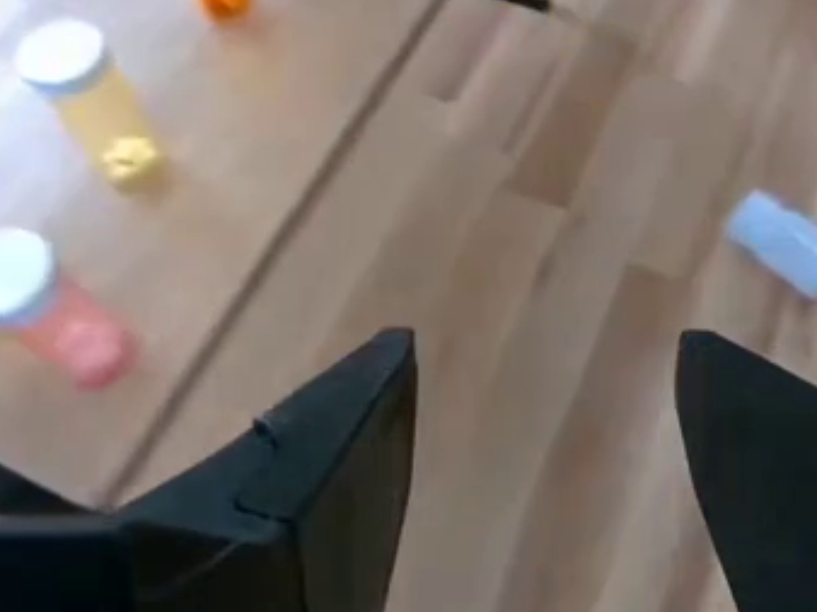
Question: From the camera's view, which of the two is not the leftmost: the small white bottle at (794, 247) or the yellowish vial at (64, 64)?
a: the small white bottle b: the yellowish vial
Answer: a: the small white bottle

Question: Hit the yellowish vial sideways toward the farthest side edge of the frame. Which way is that, left or right?
a: left b: right
Answer: b: right

Question: Would it be incorrect to say the small white bottle at (794, 247) sits farther from the lens than the yellowish vial?
a: yes b: no
Answer: b: no

Question: Suppose the yellowish vial and the small white bottle at (794, 247) were shifted, keeping their distances from the camera, so it looked straight through both. Which would be in front, the small white bottle at (794, 247) or the yellowish vial?
a: the yellowish vial b: the small white bottle
Answer: a: the yellowish vial

Question: To slide the pink bottle at (10, 289) toward the centre of the photo, which side of it should you push on, right or left?
a: right b: left
Answer: b: left

Question: To give the pink bottle at (10, 289) more sideways clearance from the small white bottle at (794, 247), which way should the pink bottle at (10, 289) be slid in the image, left or right?
a: left b: right
Answer: a: left

